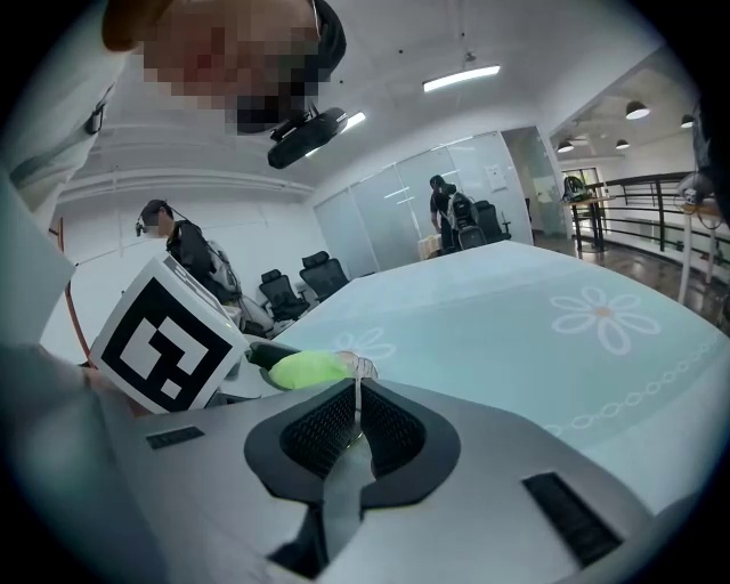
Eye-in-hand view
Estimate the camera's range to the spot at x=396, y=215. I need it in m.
3.23
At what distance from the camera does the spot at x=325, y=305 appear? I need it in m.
0.66
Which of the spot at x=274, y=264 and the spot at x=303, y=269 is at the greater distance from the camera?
spot at x=274, y=264
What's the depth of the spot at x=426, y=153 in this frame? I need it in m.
2.65
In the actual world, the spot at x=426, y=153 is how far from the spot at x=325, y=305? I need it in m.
3.57
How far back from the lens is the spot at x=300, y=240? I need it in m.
3.48
